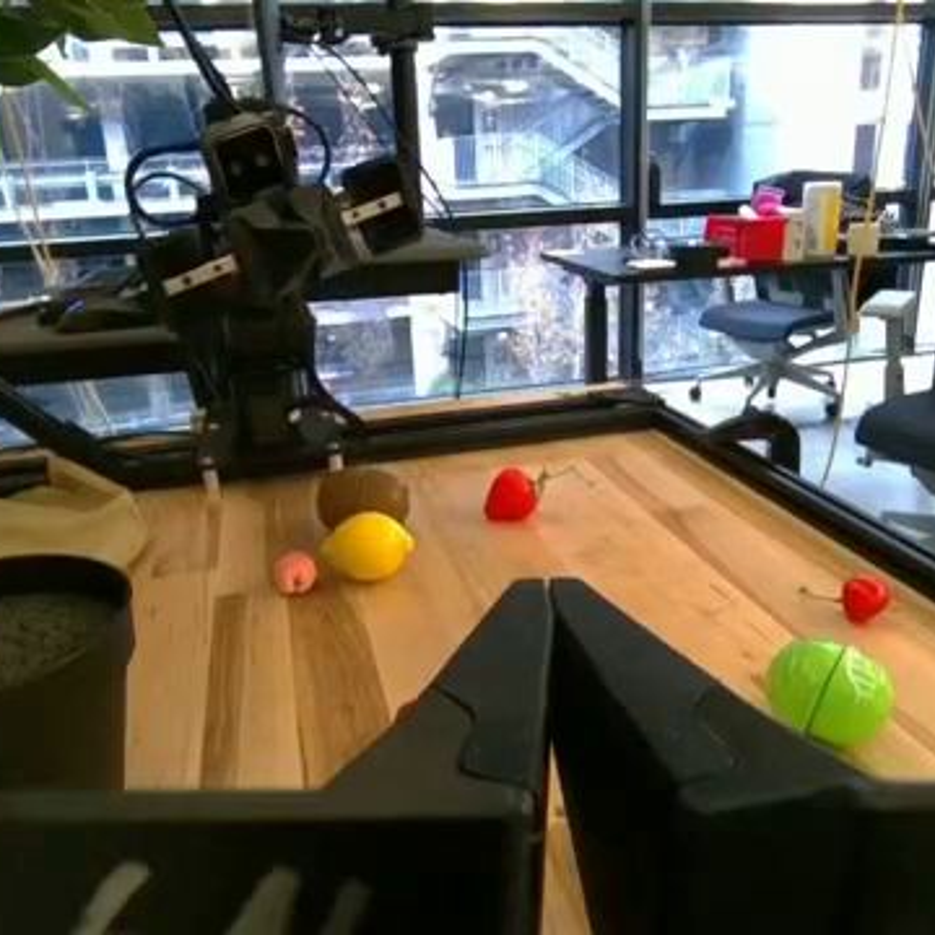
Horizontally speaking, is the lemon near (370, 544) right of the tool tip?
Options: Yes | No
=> No
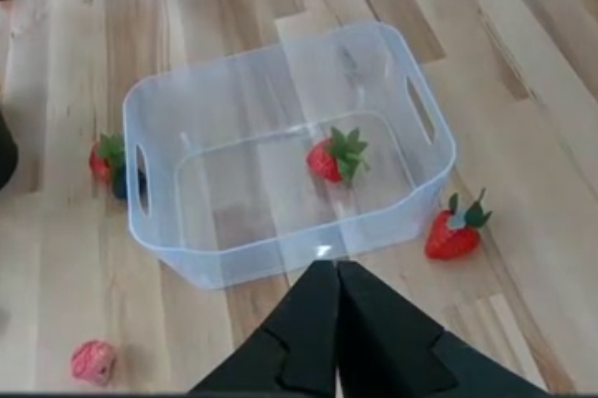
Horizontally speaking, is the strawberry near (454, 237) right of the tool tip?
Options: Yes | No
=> Yes
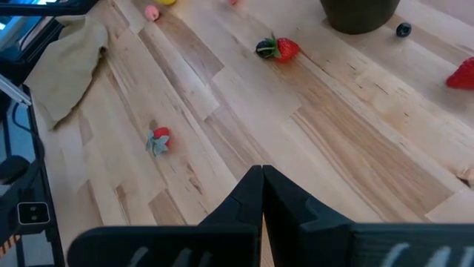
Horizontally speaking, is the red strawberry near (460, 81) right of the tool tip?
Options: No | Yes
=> Yes
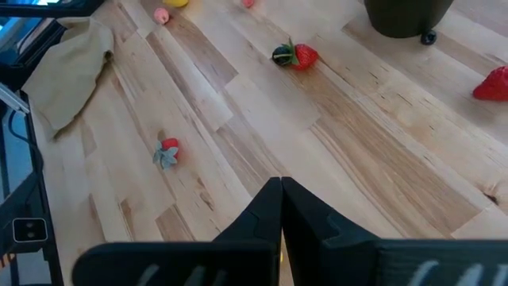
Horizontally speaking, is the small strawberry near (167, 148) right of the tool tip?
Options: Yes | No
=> No
